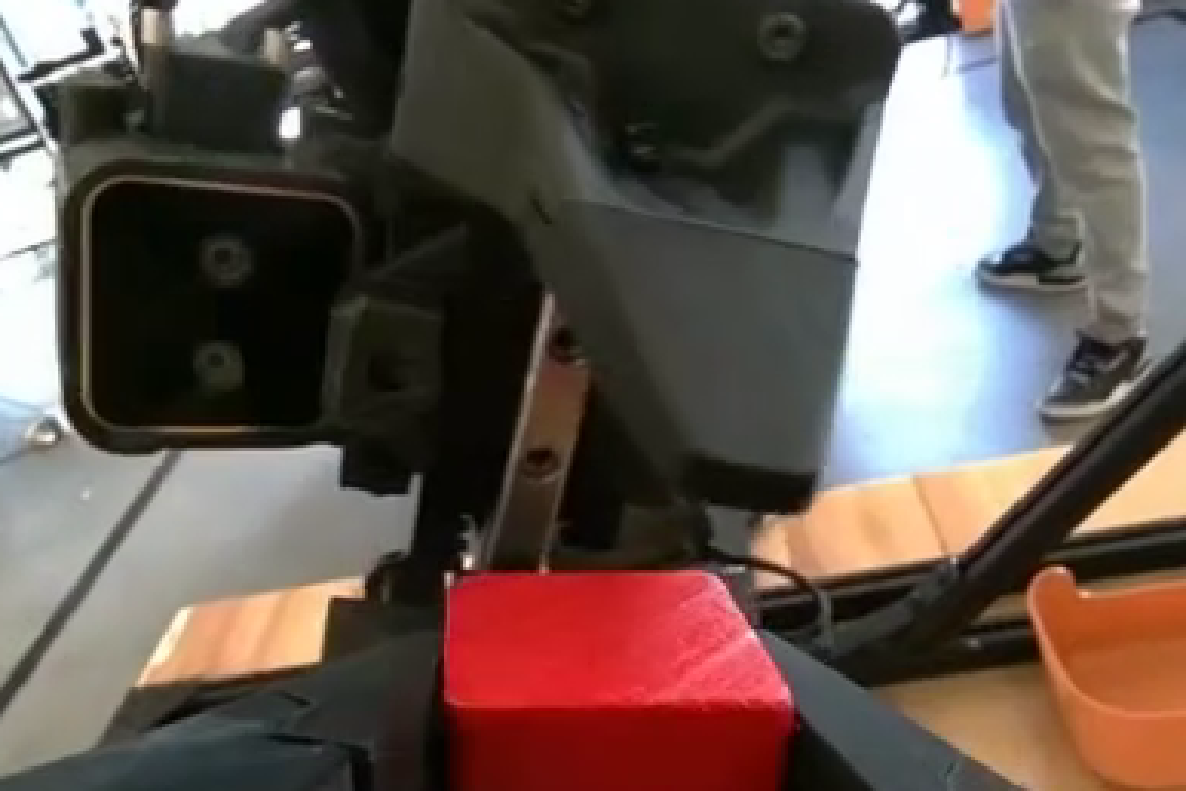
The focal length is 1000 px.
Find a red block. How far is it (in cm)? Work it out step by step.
Pixel: (620, 715)
Edge pixels: (452, 789), (779, 789)
Span in pixels = 779 - 452 = 327 px
Actual span ~ 2.8 cm
Depth = focal length * actual span / span in pixels = 1000 * 2.8 / 327 = 8.6 cm
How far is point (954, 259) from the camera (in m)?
2.800
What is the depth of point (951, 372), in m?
2.350
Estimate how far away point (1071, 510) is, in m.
0.468
